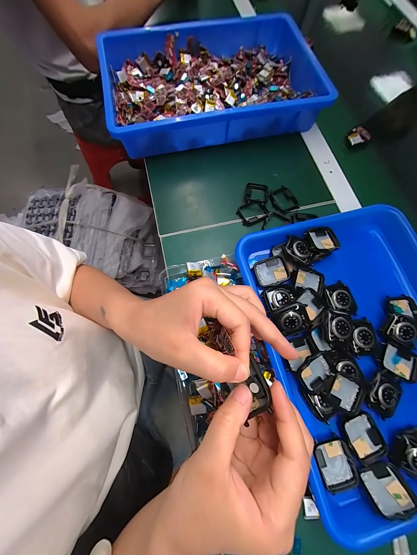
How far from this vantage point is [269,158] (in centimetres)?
36.0

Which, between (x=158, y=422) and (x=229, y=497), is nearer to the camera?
(x=229, y=497)

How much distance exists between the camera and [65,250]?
0.282m

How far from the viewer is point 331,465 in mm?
216

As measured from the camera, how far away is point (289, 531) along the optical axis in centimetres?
11.4

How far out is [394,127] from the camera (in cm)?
103.1

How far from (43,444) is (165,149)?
0.405m

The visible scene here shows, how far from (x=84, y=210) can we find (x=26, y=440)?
0.674 meters

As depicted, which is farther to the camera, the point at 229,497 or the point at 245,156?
the point at 245,156

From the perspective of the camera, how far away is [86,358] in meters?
0.219

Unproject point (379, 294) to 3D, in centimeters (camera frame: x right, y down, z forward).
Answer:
(23.9, 2.4, 28.4)

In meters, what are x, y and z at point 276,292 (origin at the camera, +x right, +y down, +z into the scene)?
(0.088, 0.020, 0.263)

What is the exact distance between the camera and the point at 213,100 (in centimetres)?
35.7

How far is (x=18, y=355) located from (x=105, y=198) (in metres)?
0.691

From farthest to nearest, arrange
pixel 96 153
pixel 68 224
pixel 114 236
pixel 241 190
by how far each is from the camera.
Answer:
pixel 96 153, pixel 114 236, pixel 68 224, pixel 241 190

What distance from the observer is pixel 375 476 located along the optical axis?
0.700 ft

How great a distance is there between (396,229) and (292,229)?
0.466 feet

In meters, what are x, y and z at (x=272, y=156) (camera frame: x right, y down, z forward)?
(0.113, -0.215, 0.360)

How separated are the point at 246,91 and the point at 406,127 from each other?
47.25 inches

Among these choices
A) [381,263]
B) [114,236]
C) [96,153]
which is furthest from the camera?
[96,153]

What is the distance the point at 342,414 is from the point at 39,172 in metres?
1.681

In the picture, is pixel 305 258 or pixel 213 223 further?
pixel 213 223

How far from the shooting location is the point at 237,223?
1.058 feet
